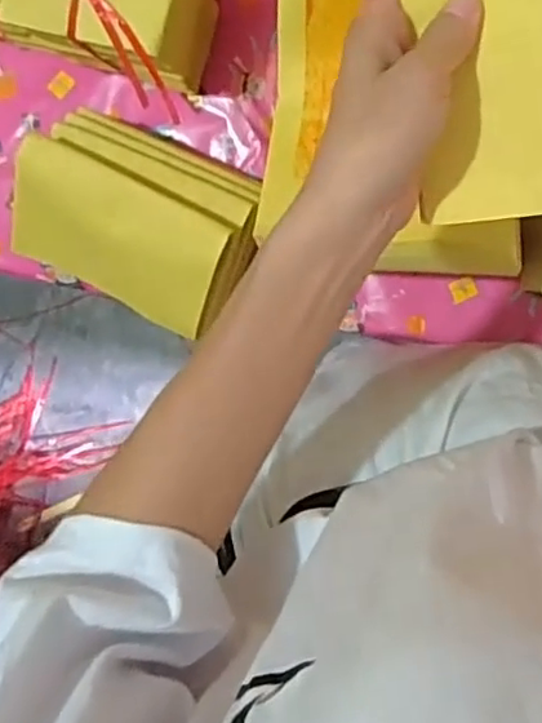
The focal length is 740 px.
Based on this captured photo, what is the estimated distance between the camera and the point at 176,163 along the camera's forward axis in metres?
0.558

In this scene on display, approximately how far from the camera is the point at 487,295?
59.4cm

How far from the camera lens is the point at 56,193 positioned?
21.35 inches

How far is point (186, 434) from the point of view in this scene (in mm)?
336

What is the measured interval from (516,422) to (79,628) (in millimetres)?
248

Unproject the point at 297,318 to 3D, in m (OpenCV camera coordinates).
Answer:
(0.012, -0.020, 0.315)

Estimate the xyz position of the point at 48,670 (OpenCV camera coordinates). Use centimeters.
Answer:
(-7.8, 10.8, 30.7)

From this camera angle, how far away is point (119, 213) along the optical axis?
0.551 m

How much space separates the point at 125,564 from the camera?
33.0 cm

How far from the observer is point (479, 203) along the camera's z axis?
0.326 meters

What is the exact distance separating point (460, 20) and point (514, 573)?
22.1 cm

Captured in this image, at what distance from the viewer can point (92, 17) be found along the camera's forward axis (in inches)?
19.92

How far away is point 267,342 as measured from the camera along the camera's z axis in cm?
31.9

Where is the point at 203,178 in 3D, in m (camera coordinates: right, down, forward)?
(-0.050, -0.141, 0.560)
